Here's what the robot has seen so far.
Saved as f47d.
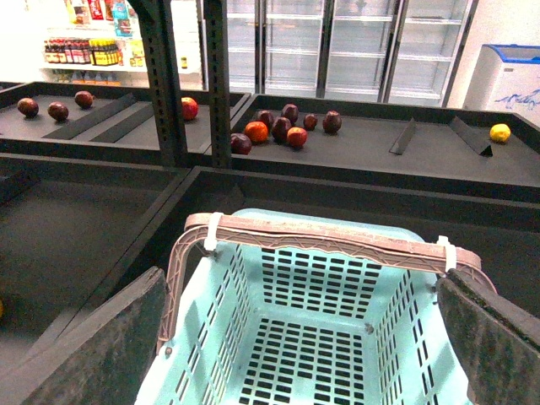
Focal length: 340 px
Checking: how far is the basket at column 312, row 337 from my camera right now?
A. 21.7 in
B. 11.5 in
A
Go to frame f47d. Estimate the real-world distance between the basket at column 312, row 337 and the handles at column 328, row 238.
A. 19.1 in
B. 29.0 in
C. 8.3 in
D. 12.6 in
D
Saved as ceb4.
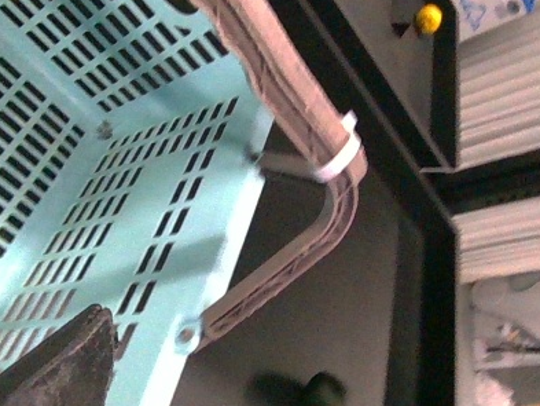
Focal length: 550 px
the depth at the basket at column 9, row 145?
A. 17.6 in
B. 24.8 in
A
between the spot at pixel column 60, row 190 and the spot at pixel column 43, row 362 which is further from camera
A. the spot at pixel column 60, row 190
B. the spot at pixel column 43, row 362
A
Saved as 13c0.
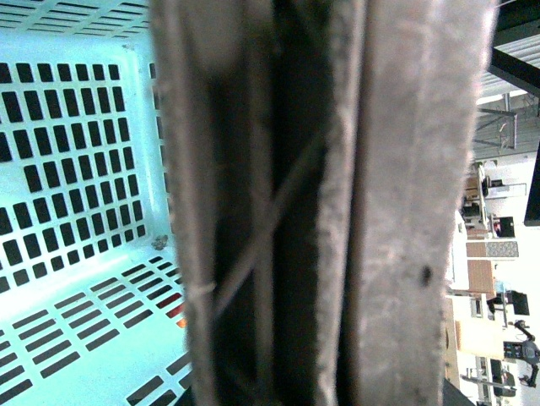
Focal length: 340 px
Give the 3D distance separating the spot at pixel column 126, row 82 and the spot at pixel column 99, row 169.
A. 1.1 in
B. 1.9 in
A
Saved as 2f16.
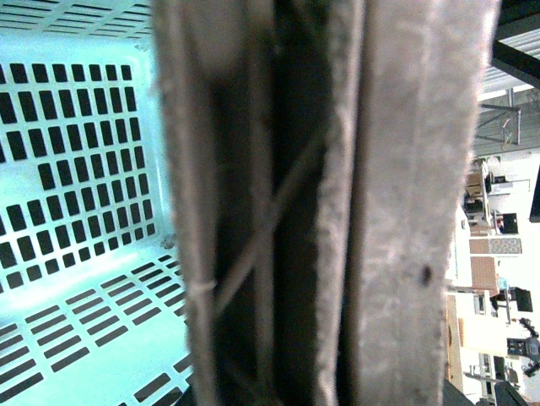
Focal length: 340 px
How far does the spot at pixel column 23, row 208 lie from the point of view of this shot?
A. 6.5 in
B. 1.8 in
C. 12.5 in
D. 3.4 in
D
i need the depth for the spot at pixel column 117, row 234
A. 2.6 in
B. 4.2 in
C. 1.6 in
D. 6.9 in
B
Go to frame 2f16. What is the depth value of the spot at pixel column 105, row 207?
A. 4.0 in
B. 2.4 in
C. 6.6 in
A
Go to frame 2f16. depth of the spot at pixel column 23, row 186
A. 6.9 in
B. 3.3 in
B
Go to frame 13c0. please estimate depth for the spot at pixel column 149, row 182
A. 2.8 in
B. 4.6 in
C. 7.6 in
B
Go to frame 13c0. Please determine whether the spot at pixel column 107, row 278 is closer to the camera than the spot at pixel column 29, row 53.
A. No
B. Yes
A
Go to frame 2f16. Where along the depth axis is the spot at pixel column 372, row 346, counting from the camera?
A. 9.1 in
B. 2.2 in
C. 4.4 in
B
